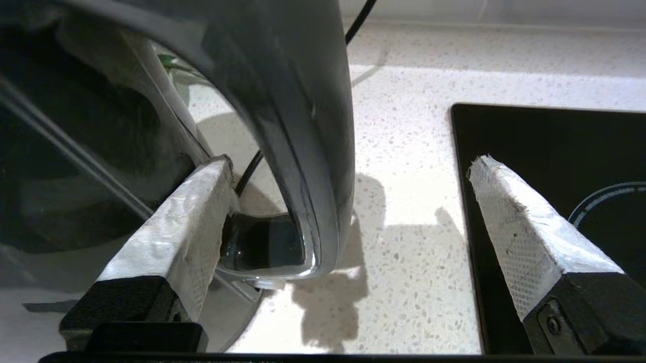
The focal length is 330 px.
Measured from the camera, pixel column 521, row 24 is 0.318 m away.
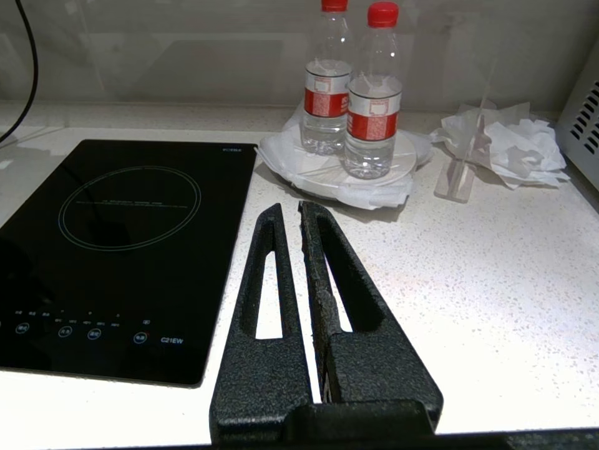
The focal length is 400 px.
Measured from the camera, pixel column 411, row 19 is 0.603 m away.
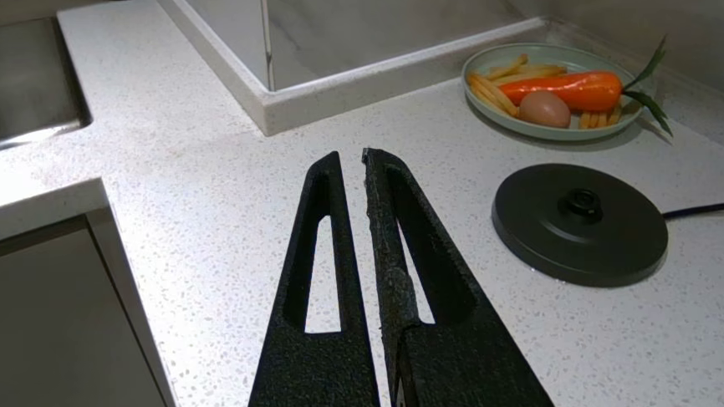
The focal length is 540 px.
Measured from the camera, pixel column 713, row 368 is 0.387 m away.
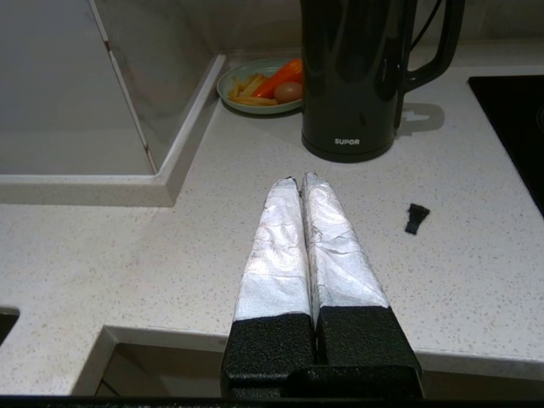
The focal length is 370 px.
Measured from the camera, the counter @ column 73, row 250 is 0.453 m away.
